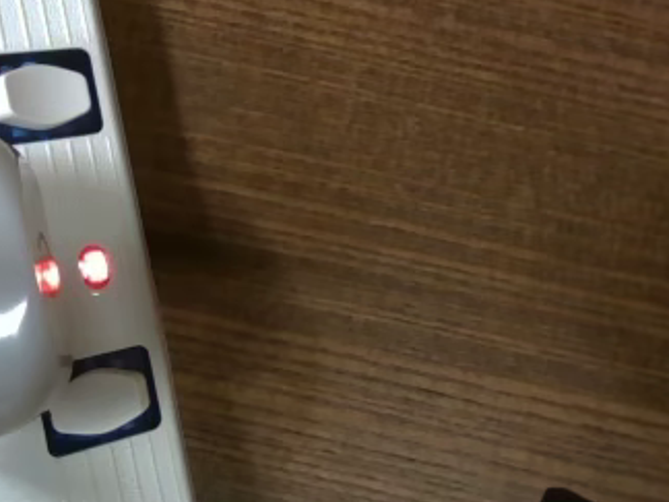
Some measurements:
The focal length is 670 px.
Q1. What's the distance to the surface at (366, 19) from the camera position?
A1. Depth: 14.5 cm.

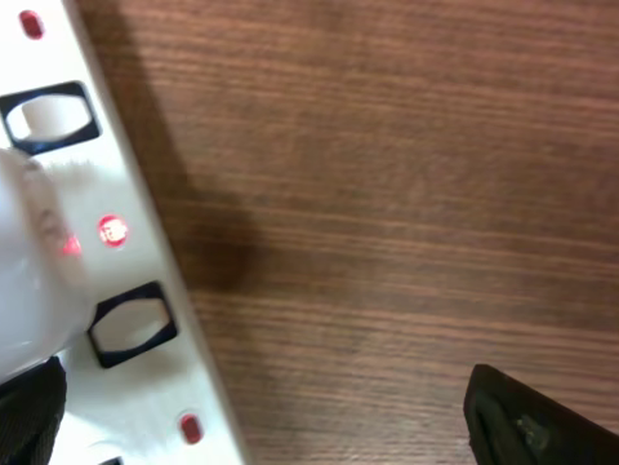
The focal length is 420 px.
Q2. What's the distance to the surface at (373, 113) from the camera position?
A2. Depth: 13.0 cm.

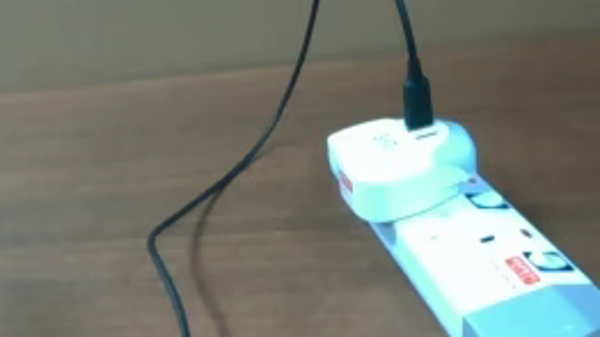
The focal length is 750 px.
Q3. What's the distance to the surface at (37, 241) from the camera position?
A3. Depth: 45.2 cm.

